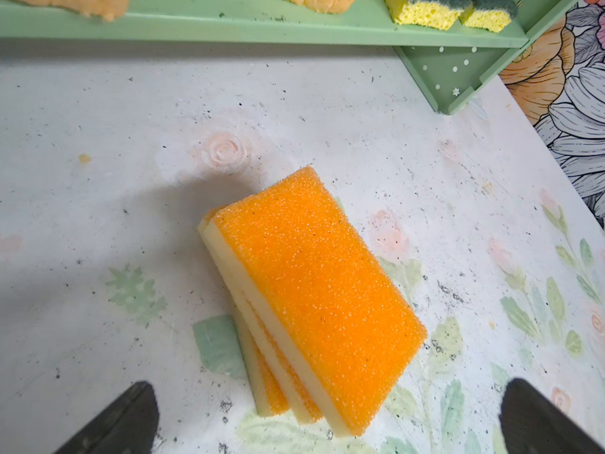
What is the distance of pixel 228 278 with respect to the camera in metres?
0.201

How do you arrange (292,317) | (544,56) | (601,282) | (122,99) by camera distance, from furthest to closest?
1. (544,56)
2. (601,282)
3. (122,99)
4. (292,317)

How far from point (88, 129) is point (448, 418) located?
0.309 meters

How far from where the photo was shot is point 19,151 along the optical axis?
208mm

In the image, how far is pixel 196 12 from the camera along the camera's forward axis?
0.132 m

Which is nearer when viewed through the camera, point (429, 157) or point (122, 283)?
point (122, 283)

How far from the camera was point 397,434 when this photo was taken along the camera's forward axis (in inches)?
9.53

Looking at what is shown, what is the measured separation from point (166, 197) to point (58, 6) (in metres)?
0.137

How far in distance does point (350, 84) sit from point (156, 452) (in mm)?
336

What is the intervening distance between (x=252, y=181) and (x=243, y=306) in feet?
0.336

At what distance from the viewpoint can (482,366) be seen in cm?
30.0

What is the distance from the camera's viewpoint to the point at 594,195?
59.5 centimetres

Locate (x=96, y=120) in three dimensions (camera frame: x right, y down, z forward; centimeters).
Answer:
(-13.0, -6.5, 23.5)

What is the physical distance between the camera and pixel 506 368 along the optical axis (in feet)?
1.029

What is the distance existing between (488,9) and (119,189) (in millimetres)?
288

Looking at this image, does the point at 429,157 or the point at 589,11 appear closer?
the point at 429,157

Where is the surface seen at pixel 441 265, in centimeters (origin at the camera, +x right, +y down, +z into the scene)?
(13.2, 3.3, 32.8)

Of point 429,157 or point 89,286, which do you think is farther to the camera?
point 429,157

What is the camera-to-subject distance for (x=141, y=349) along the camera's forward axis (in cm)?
19.7

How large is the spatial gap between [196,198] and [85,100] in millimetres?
91

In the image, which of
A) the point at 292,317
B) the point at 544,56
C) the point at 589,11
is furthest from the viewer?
the point at 544,56

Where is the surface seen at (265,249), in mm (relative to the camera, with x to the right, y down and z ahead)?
(-18, 9, 177)

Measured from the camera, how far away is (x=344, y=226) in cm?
20.6
